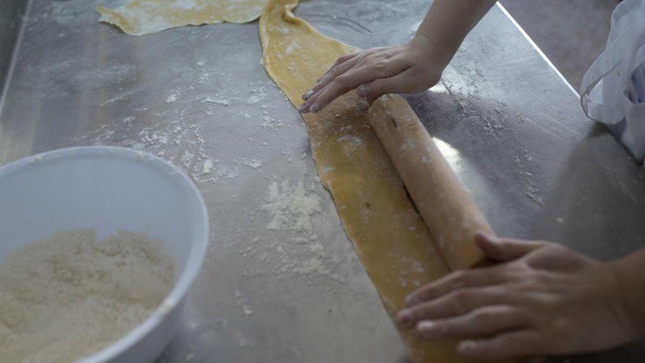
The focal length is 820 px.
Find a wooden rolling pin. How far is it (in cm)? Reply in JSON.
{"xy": [430, 181], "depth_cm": 89.3}
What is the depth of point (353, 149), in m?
1.00
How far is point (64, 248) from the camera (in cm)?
85.1
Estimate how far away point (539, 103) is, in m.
1.05
